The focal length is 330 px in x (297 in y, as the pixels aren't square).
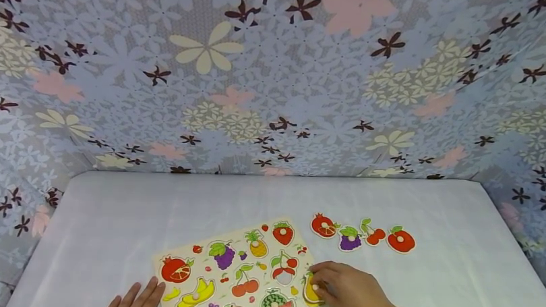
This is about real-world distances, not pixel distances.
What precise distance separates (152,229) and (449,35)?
0.650 metres

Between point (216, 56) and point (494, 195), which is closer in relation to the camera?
point (216, 56)

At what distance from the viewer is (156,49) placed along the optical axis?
1.396 ft

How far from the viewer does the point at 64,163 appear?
0.713m

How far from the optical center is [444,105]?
585mm

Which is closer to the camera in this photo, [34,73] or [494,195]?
[34,73]

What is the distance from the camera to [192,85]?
0.487 m

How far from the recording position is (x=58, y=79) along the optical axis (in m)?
0.492

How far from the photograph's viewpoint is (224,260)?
0.639m

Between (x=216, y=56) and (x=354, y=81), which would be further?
(x=354, y=81)

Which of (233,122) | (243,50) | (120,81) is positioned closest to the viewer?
(243,50)

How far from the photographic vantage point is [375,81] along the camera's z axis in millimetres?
502

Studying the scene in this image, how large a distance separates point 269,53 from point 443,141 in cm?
45.0

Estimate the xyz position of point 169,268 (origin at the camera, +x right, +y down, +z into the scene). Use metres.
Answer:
(-0.199, 0.244, 0.618)

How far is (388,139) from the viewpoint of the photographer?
654 millimetres

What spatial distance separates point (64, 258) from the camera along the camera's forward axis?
0.615 m

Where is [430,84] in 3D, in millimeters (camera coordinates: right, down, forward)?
(252, -121, 527)

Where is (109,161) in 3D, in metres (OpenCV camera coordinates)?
(-0.369, 0.020, 0.727)

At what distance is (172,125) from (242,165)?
219 mm

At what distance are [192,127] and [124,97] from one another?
0.414 ft

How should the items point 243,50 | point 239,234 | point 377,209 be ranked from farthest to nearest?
1. point 377,209
2. point 239,234
3. point 243,50

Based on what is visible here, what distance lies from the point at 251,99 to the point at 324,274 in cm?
34.9

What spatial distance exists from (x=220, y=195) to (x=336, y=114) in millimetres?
359
